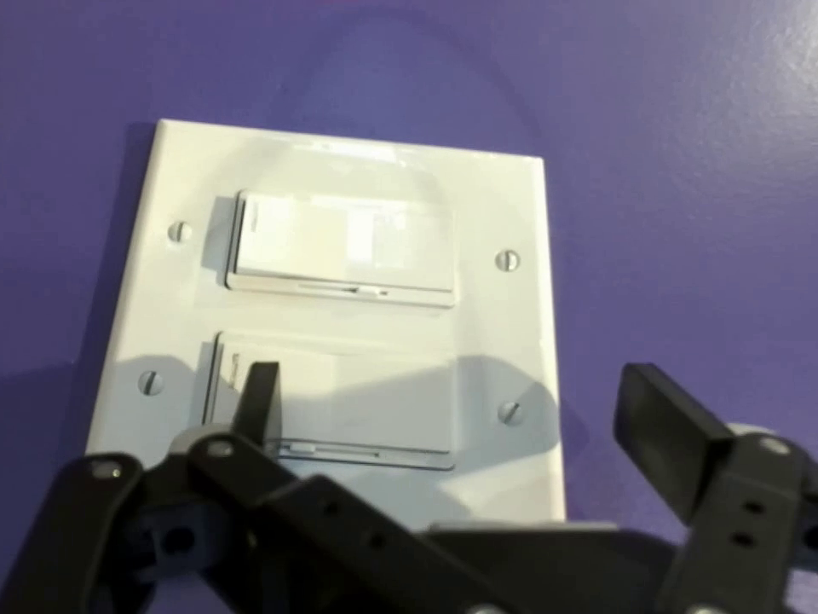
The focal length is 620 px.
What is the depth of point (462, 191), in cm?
19.5
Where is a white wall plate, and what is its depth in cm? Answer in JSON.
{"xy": [388, 258], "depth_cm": 18.3}
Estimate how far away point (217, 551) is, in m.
0.116
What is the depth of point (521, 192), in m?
0.196
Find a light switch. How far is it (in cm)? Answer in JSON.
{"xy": [325, 246], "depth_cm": 18.3}
